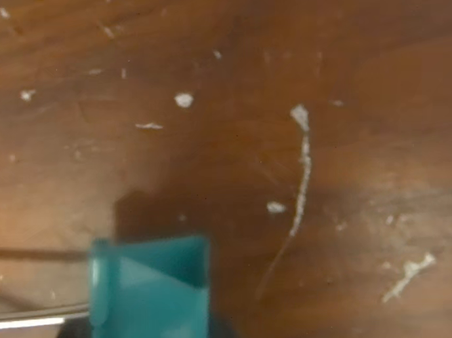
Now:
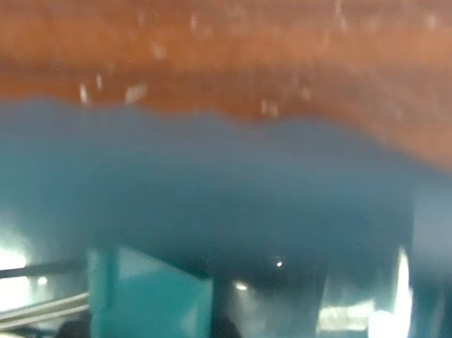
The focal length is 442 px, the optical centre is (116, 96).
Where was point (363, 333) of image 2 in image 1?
out of view
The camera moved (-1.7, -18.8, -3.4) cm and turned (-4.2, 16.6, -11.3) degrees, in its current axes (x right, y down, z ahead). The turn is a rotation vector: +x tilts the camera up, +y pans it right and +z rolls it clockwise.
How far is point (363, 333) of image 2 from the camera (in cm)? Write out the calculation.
Match in image 1: out of view, so can't triangulate
Estimated depth ~ 10.4 cm
